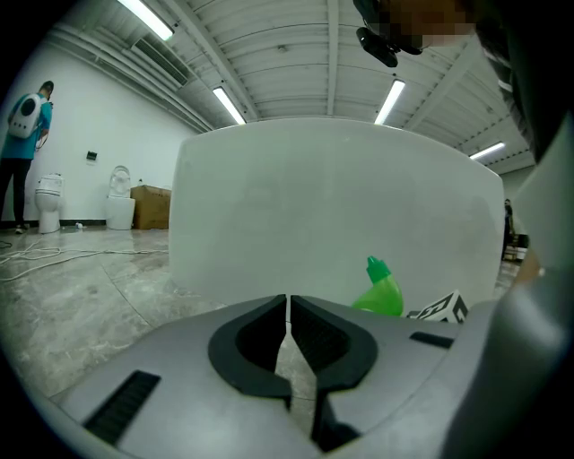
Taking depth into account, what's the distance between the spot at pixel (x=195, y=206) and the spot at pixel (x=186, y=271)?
~9.2in

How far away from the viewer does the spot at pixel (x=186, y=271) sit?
~16.0in

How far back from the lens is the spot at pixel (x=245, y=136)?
~13.6in

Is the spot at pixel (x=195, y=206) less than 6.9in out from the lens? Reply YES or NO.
NO

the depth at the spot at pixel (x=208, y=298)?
~15.3in

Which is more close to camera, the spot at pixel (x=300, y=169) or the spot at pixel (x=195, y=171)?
the spot at pixel (x=300, y=169)

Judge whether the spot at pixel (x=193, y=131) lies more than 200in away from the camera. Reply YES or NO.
NO

